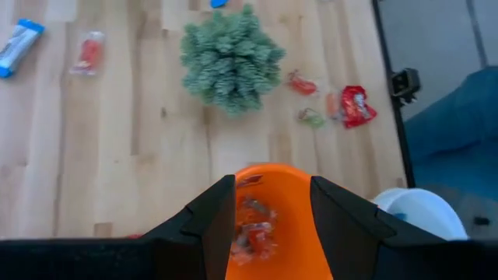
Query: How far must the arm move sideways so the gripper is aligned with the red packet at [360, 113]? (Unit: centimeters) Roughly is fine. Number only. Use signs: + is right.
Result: 19
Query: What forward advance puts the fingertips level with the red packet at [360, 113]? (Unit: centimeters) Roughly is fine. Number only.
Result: 37
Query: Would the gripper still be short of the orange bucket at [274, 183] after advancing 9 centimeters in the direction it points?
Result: Yes
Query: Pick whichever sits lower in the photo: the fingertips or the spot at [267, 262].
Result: The spot at [267, 262]
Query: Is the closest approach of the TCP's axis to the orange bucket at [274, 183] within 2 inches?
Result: No
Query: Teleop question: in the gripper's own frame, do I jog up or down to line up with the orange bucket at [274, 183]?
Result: down
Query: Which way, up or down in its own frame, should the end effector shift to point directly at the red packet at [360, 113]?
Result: down
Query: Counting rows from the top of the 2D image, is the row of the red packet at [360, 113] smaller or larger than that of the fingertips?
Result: Smaller
